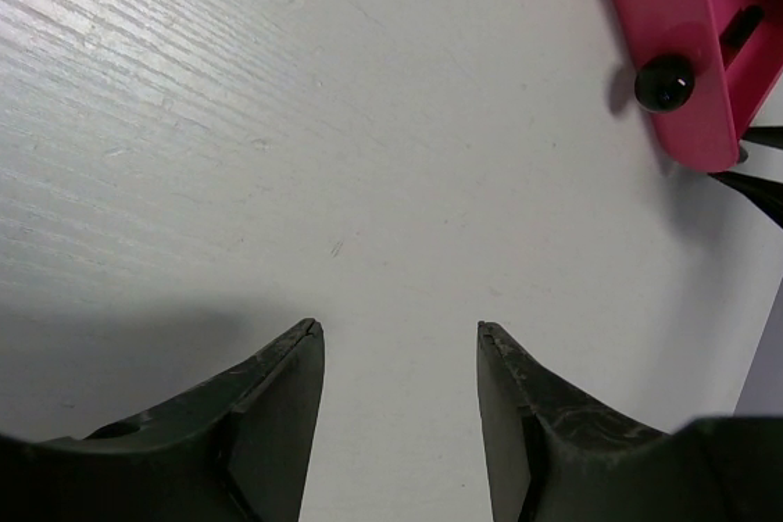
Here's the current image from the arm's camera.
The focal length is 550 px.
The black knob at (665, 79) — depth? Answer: The distance between the lens and the black knob at (665, 79) is 29 cm.
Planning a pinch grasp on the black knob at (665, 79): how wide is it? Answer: Side to side, the width of the black knob at (665, 79) is about 3 cm.
